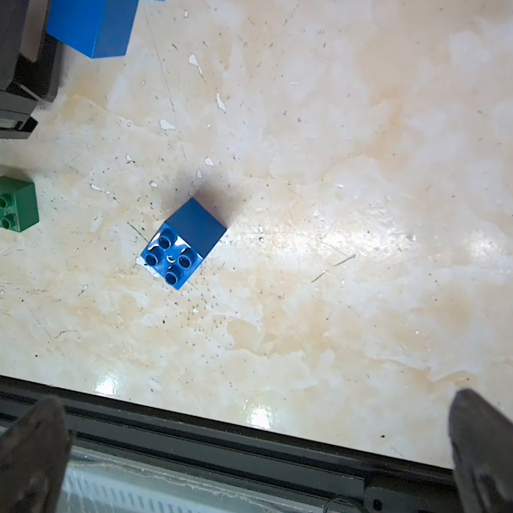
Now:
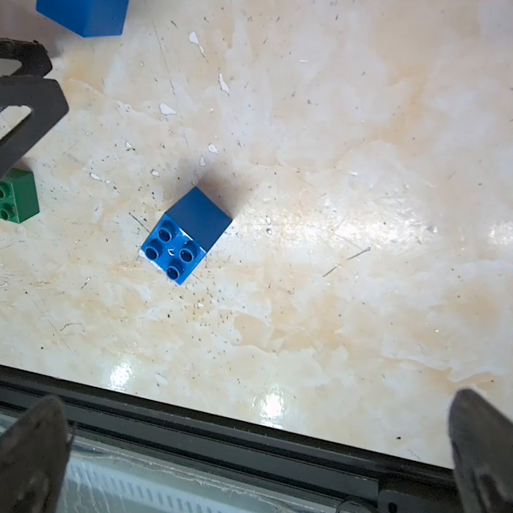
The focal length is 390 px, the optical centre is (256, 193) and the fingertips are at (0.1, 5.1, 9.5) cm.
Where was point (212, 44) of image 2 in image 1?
[210, 66]
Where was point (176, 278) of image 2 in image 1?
[174, 283]
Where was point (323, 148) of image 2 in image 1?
[312, 162]
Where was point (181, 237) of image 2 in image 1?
[179, 245]
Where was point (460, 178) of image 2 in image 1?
[435, 191]
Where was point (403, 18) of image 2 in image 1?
[383, 47]
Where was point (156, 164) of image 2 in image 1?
[155, 176]
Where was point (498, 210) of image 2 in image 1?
[469, 220]
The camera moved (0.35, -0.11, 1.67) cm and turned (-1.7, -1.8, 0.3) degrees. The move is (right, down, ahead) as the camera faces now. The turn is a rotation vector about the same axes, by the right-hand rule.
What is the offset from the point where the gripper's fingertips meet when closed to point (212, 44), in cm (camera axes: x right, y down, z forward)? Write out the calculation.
In image 1: (210, 66)
Lens distortion: small, but non-square pixels can throw off triangulation
Depth ≈ 21.3 cm
Right of the camera ≈ -2.4 cm
Down from the camera ≈ -7.6 cm
From the fingertips = (right, down, depth) - fingertips = (-2.4, -7.6, 21.3) - (0.1, 5.1, 9.5) = (-2.5, -12.7, 11.8) cm
Between the fingers? no
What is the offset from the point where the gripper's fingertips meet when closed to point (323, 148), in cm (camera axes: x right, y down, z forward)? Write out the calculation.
In image 1: (312, 162)
Lens distortion: small
Without the rotation = (312, 162) rotated by (1.7, 1.8, -0.3) degrees = (325, 150)
Shift in x = 325 - 323 = 2 px, too small to triangulate
Depth ≈ 21.3 cm
Right of the camera ≈ 3.7 cm
Down from the camera ≈ -2.3 cm
From the fingertips = (right, down, depth) - fingertips = (3.7, -2.3, 21.3) - (0.1, 5.1, 9.5) = (3.6, -7.4, 11.8) cm
Between the fingers? no
